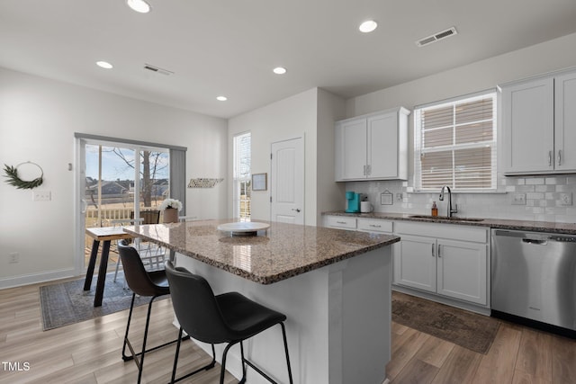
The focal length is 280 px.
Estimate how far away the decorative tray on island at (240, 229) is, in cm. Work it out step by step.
Opposite edges: (217, 227), (268, 227)
True size ≈ 35.3 cm
Size in pixels = 268 - 217 = 51 px
Depth = focal length × true size / size in pixels = 280 × 35.3 / 51 = 193.8 cm
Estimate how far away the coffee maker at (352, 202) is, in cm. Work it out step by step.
Opposite edges: (353, 191), (353, 213)
True size ≈ 31.9 cm
Size in pixels = 213 - 191 = 22 px
Depth = focal length × true size / size in pixels = 280 × 31.9 / 22 = 406.0 cm
